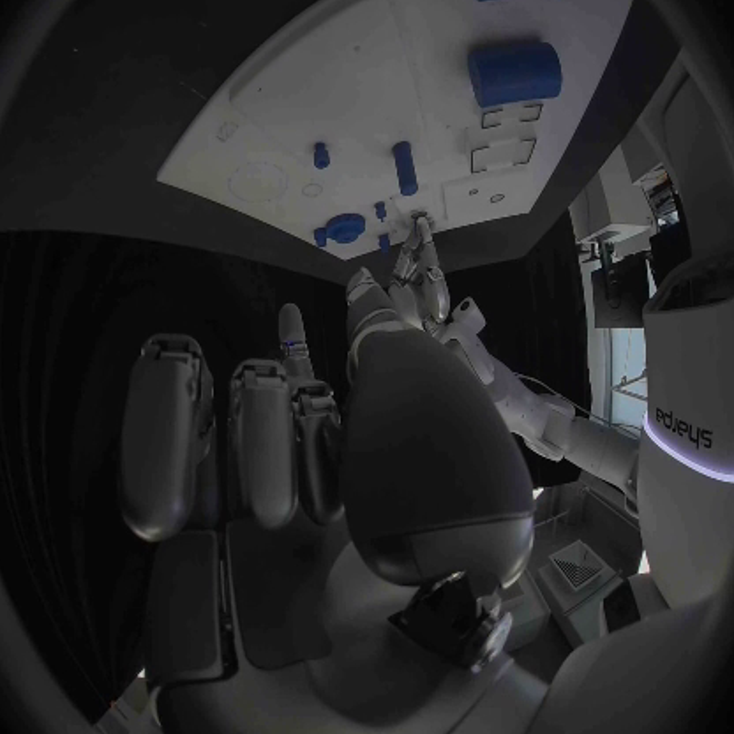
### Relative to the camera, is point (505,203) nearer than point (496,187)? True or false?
false

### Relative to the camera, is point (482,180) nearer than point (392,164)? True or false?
false

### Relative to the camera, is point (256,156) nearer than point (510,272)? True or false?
true

